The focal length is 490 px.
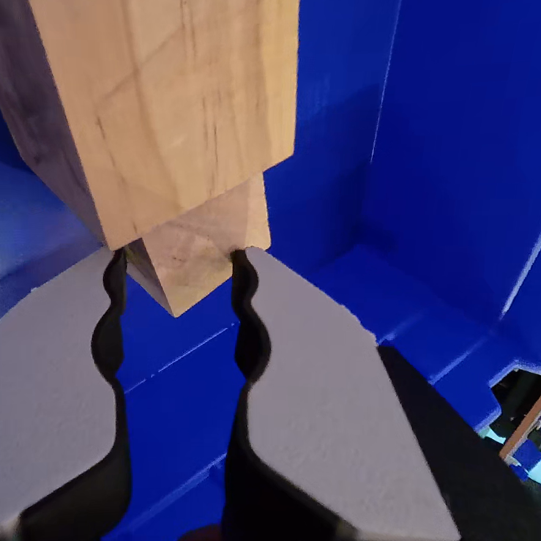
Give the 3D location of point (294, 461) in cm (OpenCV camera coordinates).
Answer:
(0.3, 2.8, 7.1)

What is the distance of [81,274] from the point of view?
105mm

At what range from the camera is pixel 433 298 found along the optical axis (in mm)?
256

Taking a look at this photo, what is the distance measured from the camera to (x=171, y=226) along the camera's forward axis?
0.12 m

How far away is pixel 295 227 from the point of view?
0.757 ft

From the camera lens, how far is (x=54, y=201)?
13.8 cm

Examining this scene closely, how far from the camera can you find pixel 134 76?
8.0 cm

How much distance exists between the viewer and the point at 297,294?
109 millimetres

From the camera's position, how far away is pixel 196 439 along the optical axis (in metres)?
0.20

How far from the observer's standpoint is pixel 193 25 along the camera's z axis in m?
0.08

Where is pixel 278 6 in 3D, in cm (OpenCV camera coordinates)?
(0.0, -4.8, 9.4)
